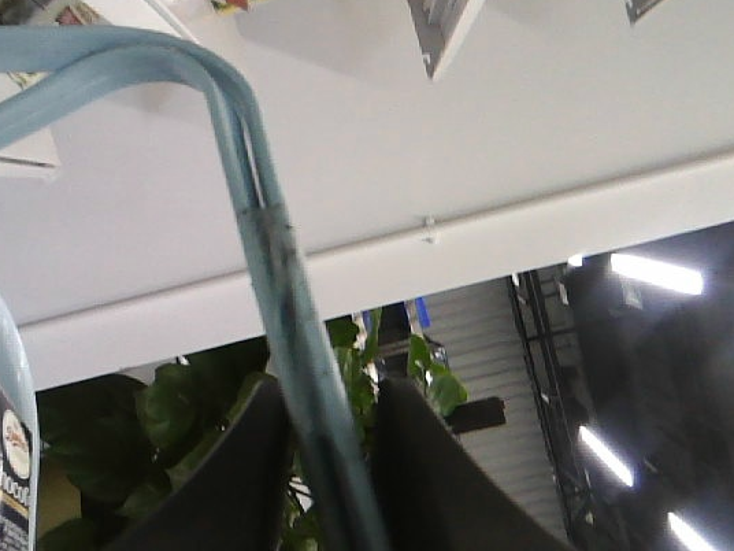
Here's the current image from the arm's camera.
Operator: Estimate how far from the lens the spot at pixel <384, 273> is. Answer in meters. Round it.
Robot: 1.2
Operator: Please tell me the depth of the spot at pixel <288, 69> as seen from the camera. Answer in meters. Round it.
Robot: 1.2
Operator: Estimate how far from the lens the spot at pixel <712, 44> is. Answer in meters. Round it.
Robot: 1.3
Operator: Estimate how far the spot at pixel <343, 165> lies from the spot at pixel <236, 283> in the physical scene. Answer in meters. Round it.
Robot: 0.3
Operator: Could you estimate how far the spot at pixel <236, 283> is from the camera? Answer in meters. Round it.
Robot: 1.2
